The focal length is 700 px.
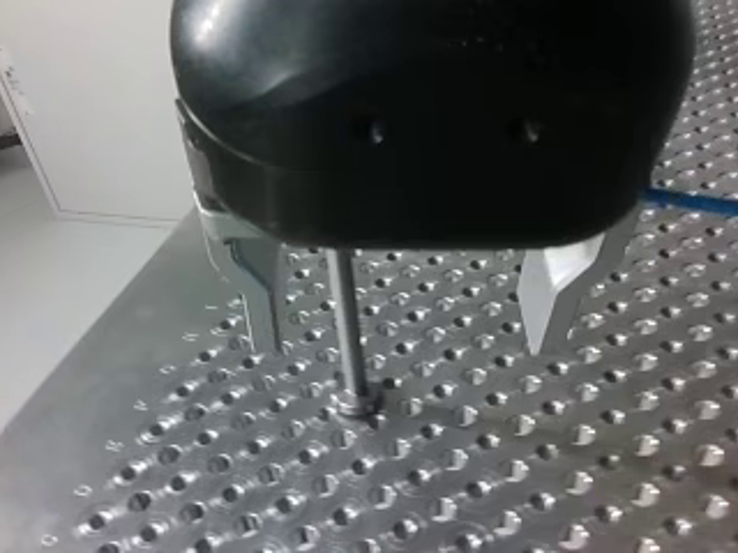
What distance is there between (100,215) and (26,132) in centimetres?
24.4

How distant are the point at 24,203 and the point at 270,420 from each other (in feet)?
5.987

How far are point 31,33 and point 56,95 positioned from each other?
0.444 ft

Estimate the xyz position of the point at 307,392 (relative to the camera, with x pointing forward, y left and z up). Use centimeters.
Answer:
(27.4, 2.4, -4.6)

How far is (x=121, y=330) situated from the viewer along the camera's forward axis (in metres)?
0.311

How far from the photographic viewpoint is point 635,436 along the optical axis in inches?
9.51

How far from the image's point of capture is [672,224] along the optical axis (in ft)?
1.100

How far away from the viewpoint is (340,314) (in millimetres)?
235

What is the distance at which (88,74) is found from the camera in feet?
4.704

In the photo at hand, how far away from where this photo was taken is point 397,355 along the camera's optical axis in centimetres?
28.3

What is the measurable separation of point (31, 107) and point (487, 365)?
60.76 inches

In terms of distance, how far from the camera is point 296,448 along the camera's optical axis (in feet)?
0.821

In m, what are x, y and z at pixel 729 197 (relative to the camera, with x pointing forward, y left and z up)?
(0.349, -0.176, 0.039)

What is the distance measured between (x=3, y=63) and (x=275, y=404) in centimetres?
149.8

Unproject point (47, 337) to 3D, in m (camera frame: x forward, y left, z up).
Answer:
(1.424, 0.660, -0.125)

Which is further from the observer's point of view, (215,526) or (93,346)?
(93,346)

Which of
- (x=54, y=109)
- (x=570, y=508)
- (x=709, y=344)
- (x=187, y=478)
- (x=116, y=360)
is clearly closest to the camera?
(x=570, y=508)

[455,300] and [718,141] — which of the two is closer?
[455,300]

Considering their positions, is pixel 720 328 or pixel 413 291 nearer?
pixel 720 328

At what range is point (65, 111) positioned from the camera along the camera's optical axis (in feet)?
4.978

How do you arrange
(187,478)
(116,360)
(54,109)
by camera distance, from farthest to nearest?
(54,109) > (116,360) > (187,478)

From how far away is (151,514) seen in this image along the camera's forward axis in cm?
23.3

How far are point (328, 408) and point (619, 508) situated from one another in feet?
0.347
